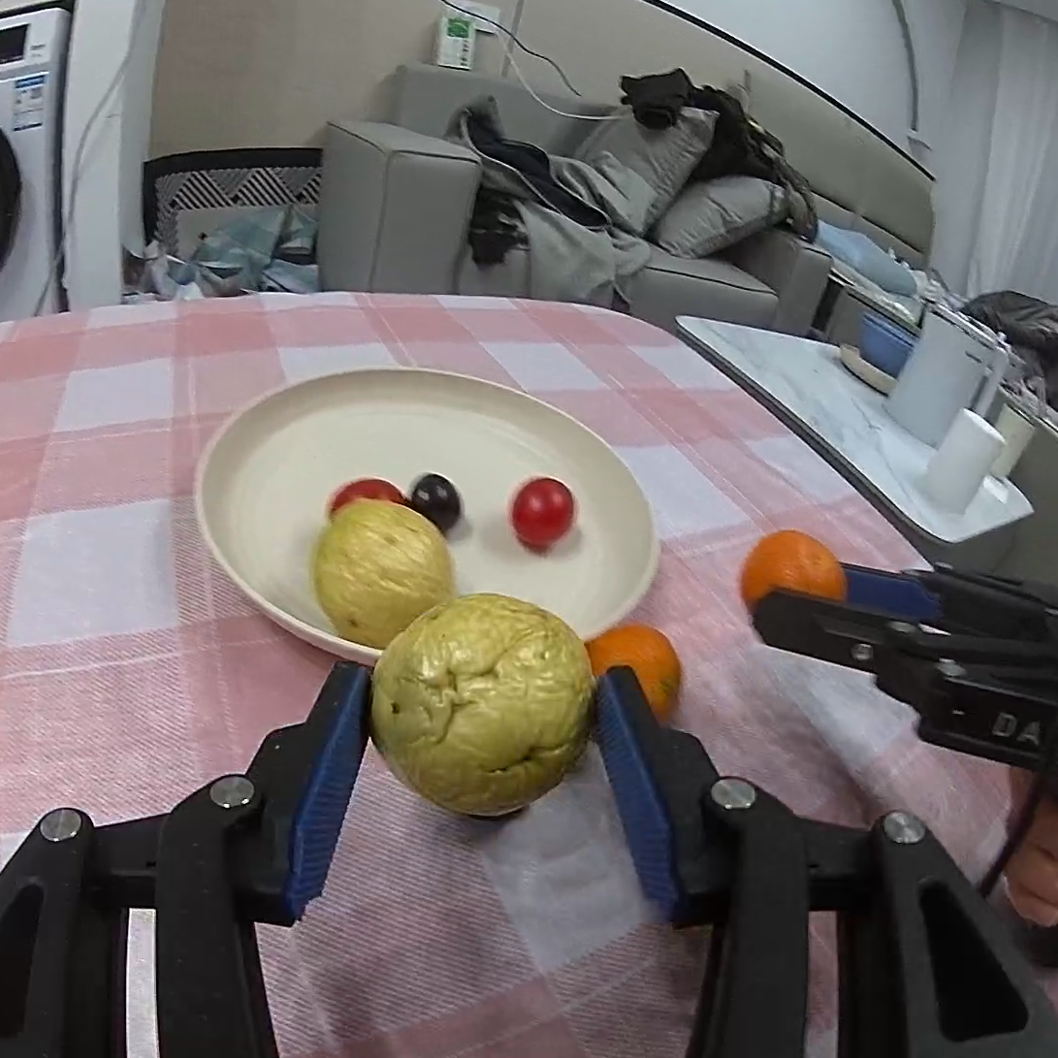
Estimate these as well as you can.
Q: Dragging the mouse pointer from the larger yellow fruit at <479, 713> to the orange at <641, 648> in this image, which way would it move, left or right?
A: right
Q: If every pixel's x is replaced by image width minus x, does the orange at <641, 648> then sit to the right or left of the larger yellow fruit at <479, 713>?
A: left
Q: If an ultrasonic sensor beside the lens pinged both, which echo would return first: the orange at <641, 648> or the larger yellow fruit at <479, 713>?
A: the larger yellow fruit
